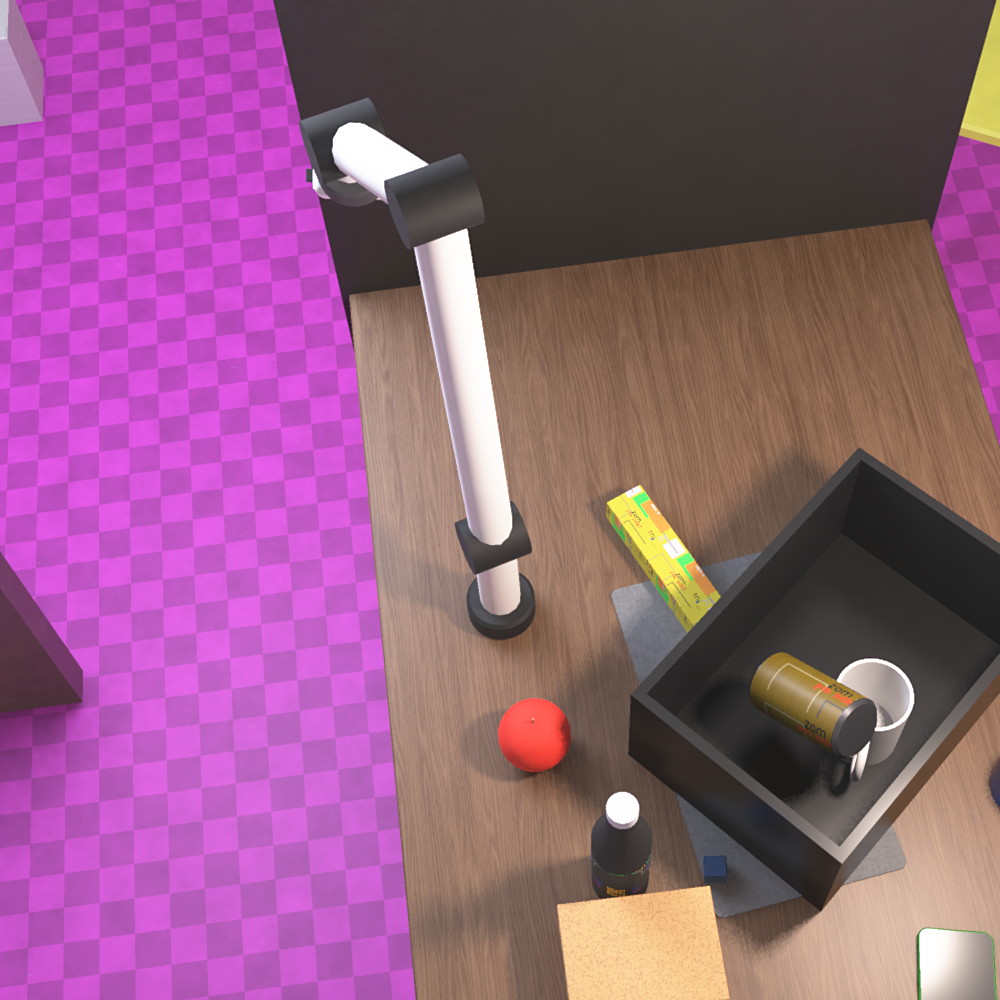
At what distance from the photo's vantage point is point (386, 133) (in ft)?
6.099

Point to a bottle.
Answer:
(620,849)

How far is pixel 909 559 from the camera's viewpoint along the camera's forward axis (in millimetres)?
1832

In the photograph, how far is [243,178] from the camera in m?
3.319

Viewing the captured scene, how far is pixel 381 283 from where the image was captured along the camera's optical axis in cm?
209.8

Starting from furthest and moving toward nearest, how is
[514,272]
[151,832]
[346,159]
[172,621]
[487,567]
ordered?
[172,621], [151,832], [514,272], [487,567], [346,159]

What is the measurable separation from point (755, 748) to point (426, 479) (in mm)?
507

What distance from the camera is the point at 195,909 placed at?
259.1 centimetres

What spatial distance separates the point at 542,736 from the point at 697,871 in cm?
21.5

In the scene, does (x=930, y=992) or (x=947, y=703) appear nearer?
(x=930, y=992)

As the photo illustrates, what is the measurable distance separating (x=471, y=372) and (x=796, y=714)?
49.5 centimetres

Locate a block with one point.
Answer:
(715, 869)

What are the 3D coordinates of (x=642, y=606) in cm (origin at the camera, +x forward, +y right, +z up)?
(186.9, 16.3, -12.2)

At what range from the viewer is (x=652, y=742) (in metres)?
1.696

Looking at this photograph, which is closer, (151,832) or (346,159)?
(346,159)

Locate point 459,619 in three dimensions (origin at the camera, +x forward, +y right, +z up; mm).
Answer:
(1877, -46, -137)

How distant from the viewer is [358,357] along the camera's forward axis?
6.763 feet

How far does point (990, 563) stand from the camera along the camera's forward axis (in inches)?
67.59

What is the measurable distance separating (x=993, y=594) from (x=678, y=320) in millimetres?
542
